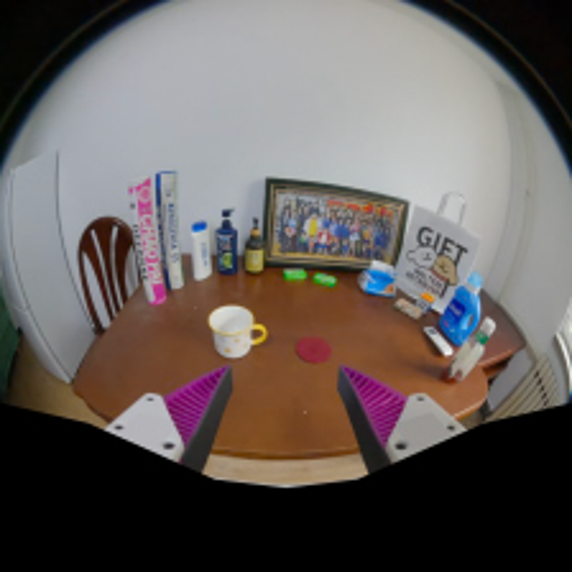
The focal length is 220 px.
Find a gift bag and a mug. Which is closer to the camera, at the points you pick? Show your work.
Gift bag: at (437, 254), depth: about 67.0 cm
Mug: at (231, 325), depth: about 52.5 cm
Depths: 52.5 < 67.0
Answer: mug
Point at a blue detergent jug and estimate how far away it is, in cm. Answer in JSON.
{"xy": [460, 317], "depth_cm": 55.3}
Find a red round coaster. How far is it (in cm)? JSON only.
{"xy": [315, 351], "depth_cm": 53.3}
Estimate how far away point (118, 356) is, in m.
0.417
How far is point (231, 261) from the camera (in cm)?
77.1
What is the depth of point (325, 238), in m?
0.858
